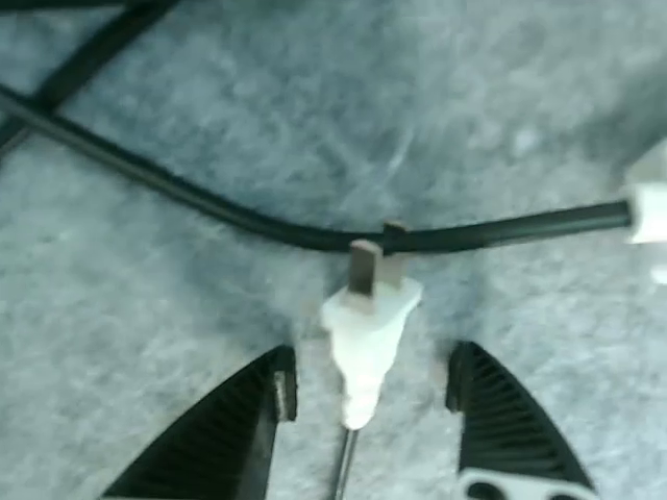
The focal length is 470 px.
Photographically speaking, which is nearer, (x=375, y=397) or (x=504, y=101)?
(x=504, y=101)

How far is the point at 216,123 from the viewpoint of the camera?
9.7cm

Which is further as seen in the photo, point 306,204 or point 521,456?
point 306,204

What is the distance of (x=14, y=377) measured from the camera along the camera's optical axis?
0.12m

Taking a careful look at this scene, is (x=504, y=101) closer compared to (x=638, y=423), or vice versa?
(x=504, y=101)

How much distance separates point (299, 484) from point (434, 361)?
56 millimetres

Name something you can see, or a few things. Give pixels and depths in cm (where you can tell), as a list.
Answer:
- white two-prong plug (365, 318): 10.7 cm
- black cable (208, 203)

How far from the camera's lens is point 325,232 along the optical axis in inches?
4.09

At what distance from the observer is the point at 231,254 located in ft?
0.35

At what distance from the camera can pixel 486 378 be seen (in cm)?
10.2

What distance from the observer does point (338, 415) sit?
12.7 centimetres

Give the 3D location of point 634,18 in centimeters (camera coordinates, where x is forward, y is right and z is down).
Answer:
(9.2, 5.7, -4.5)

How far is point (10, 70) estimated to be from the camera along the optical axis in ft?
0.30

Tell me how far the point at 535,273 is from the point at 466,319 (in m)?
0.02

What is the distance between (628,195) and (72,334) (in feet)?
0.43

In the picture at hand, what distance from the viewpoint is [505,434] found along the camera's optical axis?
0.09 metres

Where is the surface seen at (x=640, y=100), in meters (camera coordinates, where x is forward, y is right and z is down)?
(0.098, 0.061, -0.031)

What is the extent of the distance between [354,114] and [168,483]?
76 mm
